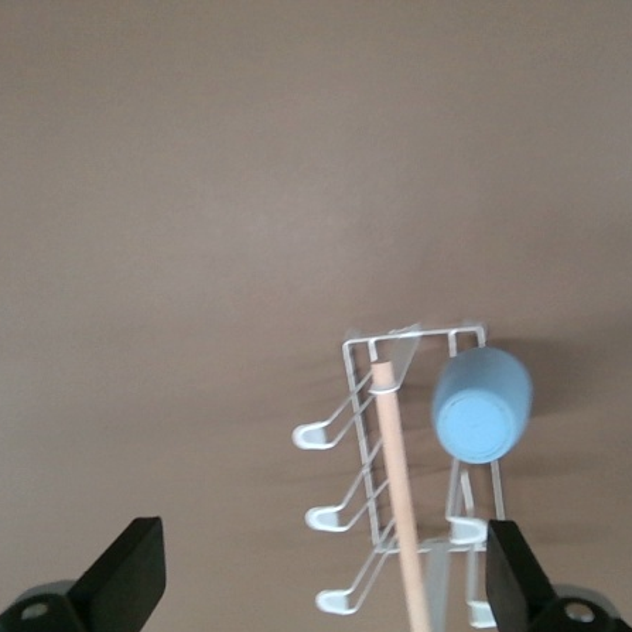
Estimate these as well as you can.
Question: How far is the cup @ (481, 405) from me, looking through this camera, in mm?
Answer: 364 millimetres

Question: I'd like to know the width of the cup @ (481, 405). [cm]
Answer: 6.9 centimetres

